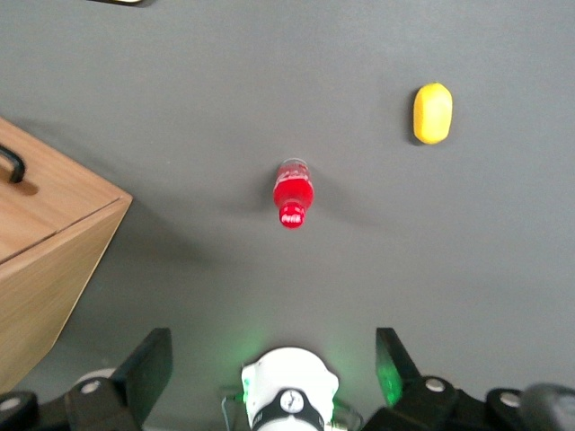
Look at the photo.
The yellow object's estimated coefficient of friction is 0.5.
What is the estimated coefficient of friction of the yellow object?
The yellow object's estimated coefficient of friction is 0.5.

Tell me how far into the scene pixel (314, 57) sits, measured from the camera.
481 mm

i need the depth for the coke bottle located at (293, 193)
407 mm

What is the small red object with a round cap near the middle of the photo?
a bottle

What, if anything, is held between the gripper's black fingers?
nothing

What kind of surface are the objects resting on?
a plain grey surface

